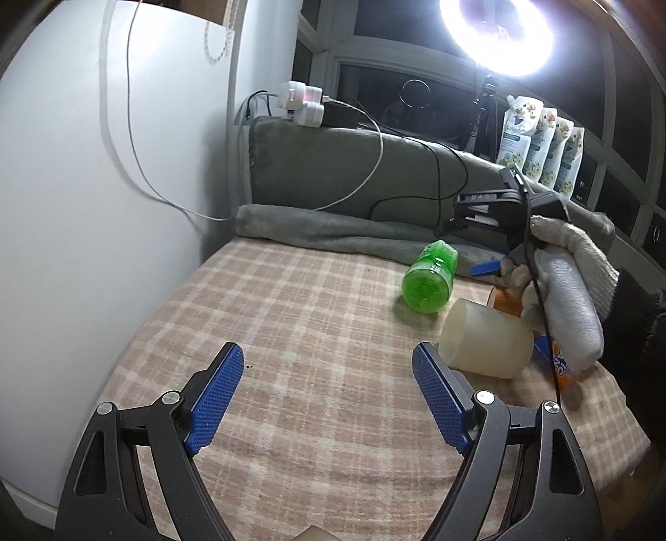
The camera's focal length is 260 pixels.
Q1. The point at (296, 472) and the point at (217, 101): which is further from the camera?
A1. the point at (217, 101)

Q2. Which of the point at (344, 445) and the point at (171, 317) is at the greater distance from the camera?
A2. the point at (171, 317)

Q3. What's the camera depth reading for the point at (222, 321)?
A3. 10.7 inches

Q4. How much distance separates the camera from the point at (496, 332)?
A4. 8.2 inches

